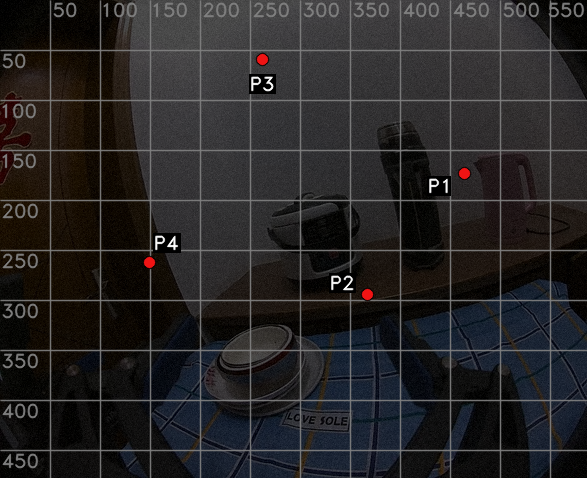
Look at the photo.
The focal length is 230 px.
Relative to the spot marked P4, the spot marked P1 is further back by 0.120 m.
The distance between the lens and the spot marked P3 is 0.647 m.
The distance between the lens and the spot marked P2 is 0.434 m.
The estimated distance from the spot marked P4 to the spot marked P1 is 1.014 m.
